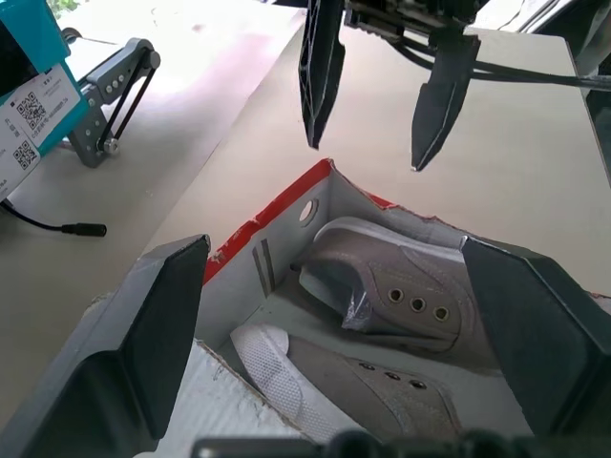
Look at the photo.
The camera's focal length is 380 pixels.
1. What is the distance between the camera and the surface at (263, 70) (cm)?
45.7 cm.
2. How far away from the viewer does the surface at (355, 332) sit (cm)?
23.8 cm.
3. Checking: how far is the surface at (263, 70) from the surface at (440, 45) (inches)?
12.3 in.
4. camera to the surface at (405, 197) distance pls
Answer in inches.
12.9 in.
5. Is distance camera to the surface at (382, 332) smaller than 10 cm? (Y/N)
N.
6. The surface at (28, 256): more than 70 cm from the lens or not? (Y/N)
N.
